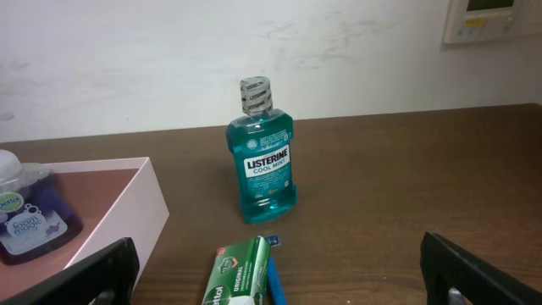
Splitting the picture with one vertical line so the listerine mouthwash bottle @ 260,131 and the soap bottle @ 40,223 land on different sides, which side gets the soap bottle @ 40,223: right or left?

left

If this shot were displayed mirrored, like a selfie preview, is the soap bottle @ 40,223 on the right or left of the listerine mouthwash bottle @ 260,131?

right

